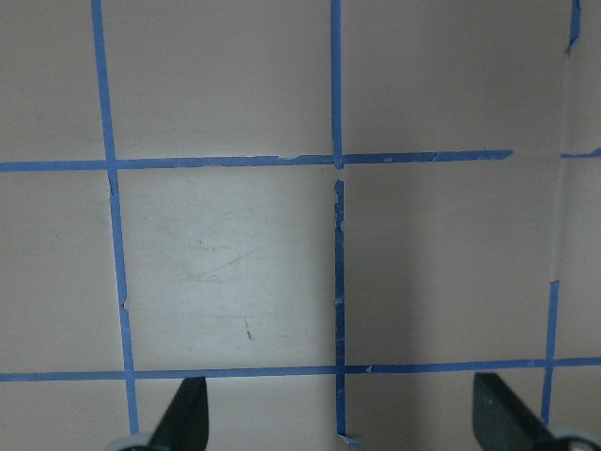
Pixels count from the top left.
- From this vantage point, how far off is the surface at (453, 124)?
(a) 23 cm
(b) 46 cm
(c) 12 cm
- (b) 46 cm
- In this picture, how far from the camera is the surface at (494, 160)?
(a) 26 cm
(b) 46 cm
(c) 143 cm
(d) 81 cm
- (b) 46 cm
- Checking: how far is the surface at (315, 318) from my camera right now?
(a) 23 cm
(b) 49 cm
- (b) 49 cm
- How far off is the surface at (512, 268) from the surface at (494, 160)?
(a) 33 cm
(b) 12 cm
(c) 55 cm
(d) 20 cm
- (b) 12 cm
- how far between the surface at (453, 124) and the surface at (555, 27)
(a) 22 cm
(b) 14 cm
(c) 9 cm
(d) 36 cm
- (b) 14 cm
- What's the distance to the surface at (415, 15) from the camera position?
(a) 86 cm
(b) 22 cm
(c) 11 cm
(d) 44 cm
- (d) 44 cm
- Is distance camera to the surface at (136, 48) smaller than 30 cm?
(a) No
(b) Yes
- (a) No
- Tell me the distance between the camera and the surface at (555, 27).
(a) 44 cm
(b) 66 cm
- (a) 44 cm
